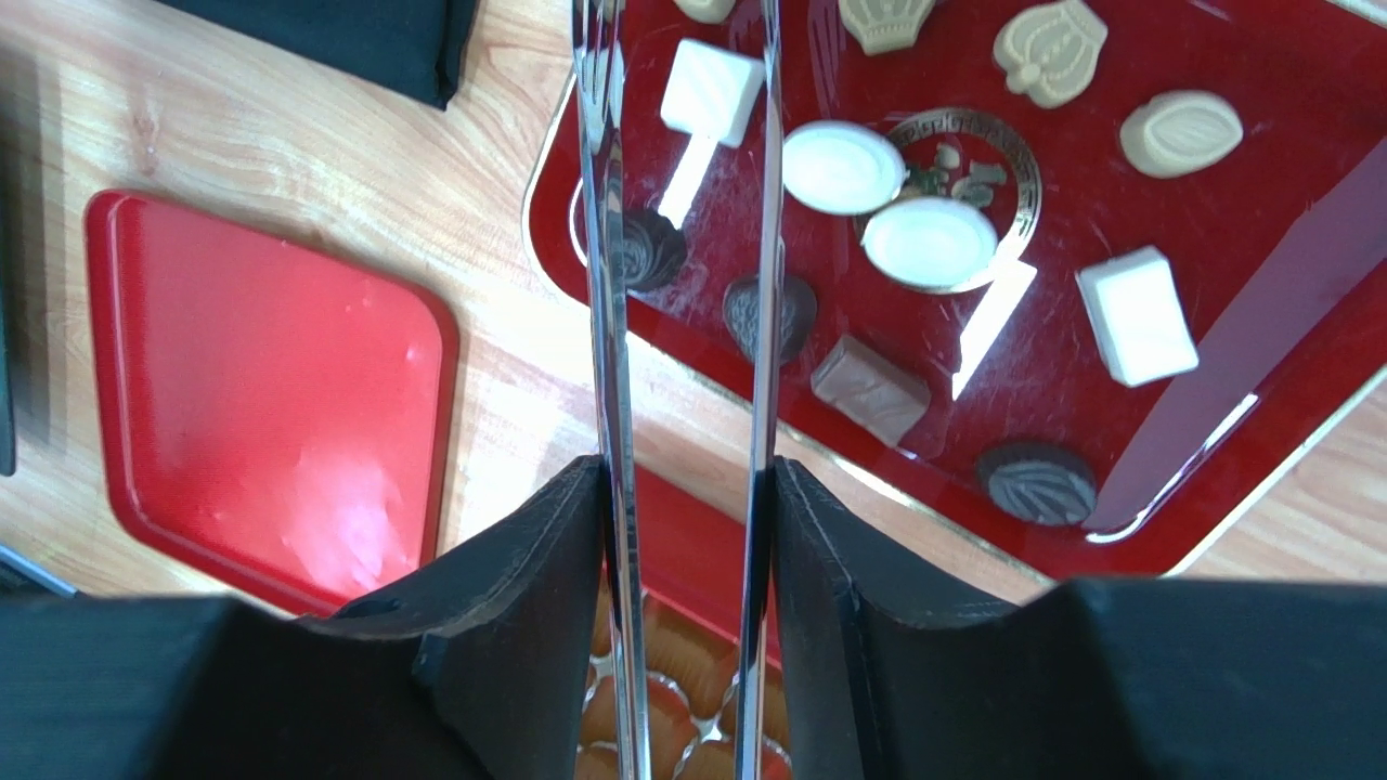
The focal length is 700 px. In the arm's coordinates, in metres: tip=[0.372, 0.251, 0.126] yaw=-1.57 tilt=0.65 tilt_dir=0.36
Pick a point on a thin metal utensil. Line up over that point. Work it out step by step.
Thin metal utensil: pixel (773, 187)
Going straight down, the gripper lands at: (763, 355)
Gap right in the picture ≈ 0.004 m
Gap up in the picture ≈ 0.058 m
Picture right, in the arm's axes = (cos(yaw), sin(yaw)) = (cos(-1.57), sin(-1.57)) = (0.001, -1.000)
Picture up, in the arm's axes = (-sin(yaw), cos(yaw)) = (1.000, 0.001)
Move = gap right · picture right + gap up · picture up = 0.004 · (0.001, -1.000) + 0.058 · (1.000, 0.001) = (0.058, -0.004) m
Goal = tip + move = (0.372, 0.251) + (0.058, -0.004) = (0.430, 0.247) m
Distance to move = √(0.058² + (-0.004)²) = 0.058 m
Lined up to begin with (within 0.02 m)? 0.058 ≥ 0.02, so no
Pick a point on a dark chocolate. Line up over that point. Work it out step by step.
Dark chocolate: pixel (1037, 480)
Going straight down, the gripper lands at: (763, 355)
Gap right in the picture ≈ 0.090 m
Gap up in the picture ≈ -0.031 m
Picture right, in the arm's axes = (cos(yaw), sin(yaw)) = (cos(-1.57), sin(-1.57)) = (0.001, -1.000)
Picture up, in the arm's axes = (-sin(yaw), cos(yaw)) = (1.000, 0.001)
Move = gap right · picture right + gap up · picture up = 0.090 · (0.001, -1.000) + (-0.031) · (1.000, 0.001) = (-0.031, -0.090) m
Goal = tip + move = (0.372, 0.251) + (-0.031, -0.090) = (0.341, 0.161) m
Distance to move = √((-0.031)² + (-0.090)²) = 0.095 m
Lined up to begin with (within 0.02 m)? 0.095 ≥ 0.02, so no
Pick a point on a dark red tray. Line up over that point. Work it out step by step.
Dark red tray: pixel (1269, 225)
Going straight down, the gripper lands at: (763, 355)
Gap right in the picture ≈ 0.142 m
Gap up in the picture ≈ 0.047 m
Picture right, in the arm's axes = (cos(yaw), sin(yaw)) = (cos(-1.57), sin(-1.57)) = (0.001, -1.000)
Picture up, in the arm's axes = (-sin(yaw), cos(yaw)) = (1.000, 0.001)
Move = gap right · picture right + gap up · picture up = 0.142 · (0.001, -1.000) + 0.047 · (1.000, 0.001) = (0.047, -0.142) m
Goal = tip + move = (0.372, 0.251) + (0.047, -0.142) = (0.419, 0.109) m
Distance to move = √(0.047² + (-0.142)²) = 0.150 m
Lined up to begin with (within 0.02 m)? 0.150 ≥ 0.02, so no
